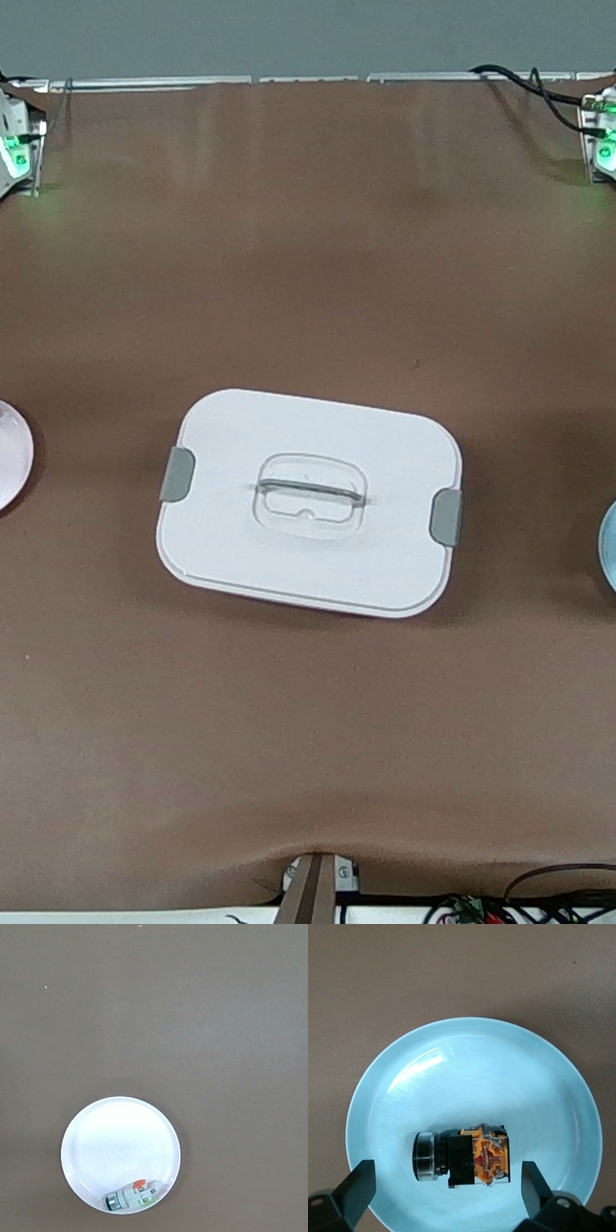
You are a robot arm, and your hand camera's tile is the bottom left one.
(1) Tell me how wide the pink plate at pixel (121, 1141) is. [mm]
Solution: 185 millimeters
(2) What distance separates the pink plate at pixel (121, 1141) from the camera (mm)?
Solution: 622 millimeters
